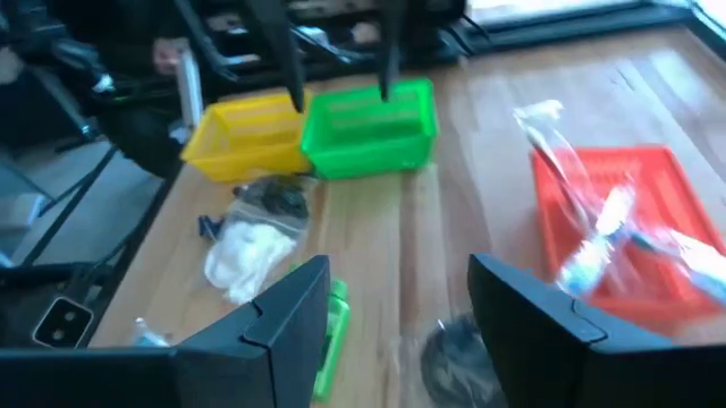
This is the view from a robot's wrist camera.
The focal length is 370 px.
[INFO] the orange tray at (676, 304) side relative to gripper (left/right): Right.
[INFO] left or right from the fingertips to the small green bottle at (338, 309): Left.
[INFO] the orange tray at (676, 304) axial distance ahead of gripper: 0.098m.
[INFO] the small green bottle at (338, 309) distance from lens: 0.315m.
